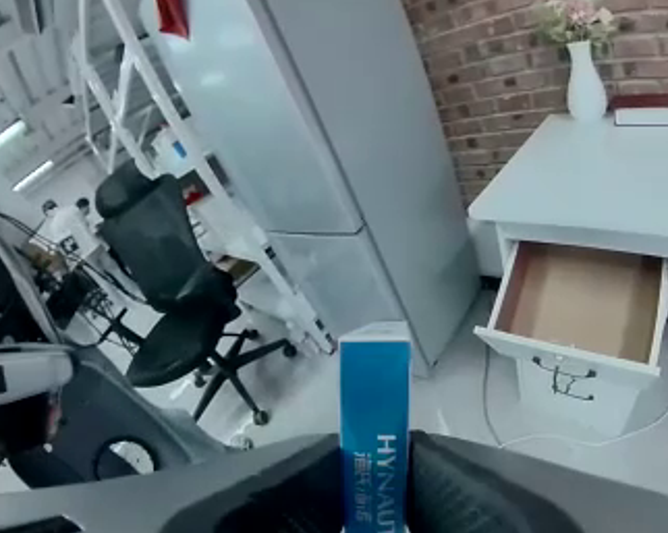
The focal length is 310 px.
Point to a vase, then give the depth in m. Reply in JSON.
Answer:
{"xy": [588, 79], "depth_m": 0.600}

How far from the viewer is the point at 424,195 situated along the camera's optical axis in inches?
39.73

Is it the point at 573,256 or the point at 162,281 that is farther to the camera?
the point at 162,281

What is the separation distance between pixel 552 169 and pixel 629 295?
1.019 feet

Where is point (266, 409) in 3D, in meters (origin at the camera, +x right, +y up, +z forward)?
(-0.339, -0.693, 1.452)

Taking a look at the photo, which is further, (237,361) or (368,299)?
(237,361)

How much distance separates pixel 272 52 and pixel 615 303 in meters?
0.872

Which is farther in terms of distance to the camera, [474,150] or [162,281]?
[162,281]

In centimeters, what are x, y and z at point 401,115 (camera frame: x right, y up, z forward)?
(19.6, 46.3, 89.0)

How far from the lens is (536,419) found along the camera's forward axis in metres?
0.845

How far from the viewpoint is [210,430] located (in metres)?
1.493

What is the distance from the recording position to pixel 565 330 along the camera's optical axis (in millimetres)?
534

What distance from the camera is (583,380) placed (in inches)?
25.00

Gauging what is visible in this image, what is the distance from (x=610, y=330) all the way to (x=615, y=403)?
1.088ft

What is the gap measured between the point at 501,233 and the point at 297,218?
612 millimetres

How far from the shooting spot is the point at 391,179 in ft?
2.902

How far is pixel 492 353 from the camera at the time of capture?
1.134 m

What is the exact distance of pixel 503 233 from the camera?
0.565 meters
